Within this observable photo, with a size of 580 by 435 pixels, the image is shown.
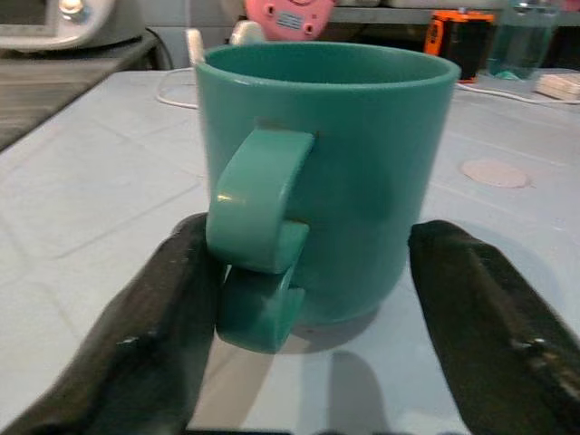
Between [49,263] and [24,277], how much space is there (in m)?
0.01

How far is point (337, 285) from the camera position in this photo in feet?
0.40

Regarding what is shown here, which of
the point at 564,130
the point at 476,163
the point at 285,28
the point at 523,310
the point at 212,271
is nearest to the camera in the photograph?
the point at 523,310

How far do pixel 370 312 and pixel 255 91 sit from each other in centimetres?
10.8

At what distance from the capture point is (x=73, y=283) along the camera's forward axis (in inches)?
6.72

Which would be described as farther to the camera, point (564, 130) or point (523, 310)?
point (564, 130)

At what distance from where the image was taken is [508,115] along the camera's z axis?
1.329ft

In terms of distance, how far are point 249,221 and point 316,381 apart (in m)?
0.09

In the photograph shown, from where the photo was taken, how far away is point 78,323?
150 mm

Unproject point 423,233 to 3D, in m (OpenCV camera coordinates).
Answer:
(0.035, 0.005, 0.096)

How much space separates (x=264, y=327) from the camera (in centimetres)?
8.4

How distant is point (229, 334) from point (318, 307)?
0.154 ft

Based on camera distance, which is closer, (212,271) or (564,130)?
(212,271)

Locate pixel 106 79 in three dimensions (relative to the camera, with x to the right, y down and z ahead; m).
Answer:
(-0.253, -0.187, 0.509)

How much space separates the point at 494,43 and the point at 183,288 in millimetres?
647

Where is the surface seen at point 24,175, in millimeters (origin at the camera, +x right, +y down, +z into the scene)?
(-190, -28, 264)

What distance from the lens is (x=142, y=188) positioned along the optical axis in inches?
9.78

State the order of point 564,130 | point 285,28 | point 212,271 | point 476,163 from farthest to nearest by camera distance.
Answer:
point 285,28 → point 564,130 → point 476,163 → point 212,271

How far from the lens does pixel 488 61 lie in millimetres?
564

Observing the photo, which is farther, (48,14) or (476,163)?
(48,14)

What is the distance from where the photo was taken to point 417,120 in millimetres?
99

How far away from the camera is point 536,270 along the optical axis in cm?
18.5

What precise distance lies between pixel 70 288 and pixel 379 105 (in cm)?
15.7
